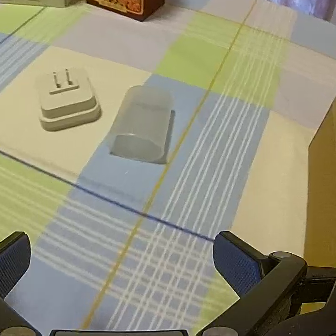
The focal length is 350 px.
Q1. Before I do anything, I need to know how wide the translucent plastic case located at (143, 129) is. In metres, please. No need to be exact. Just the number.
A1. 0.06

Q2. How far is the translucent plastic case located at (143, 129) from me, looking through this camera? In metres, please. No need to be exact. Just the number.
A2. 0.35

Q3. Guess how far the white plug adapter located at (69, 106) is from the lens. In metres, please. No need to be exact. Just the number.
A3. 0.34

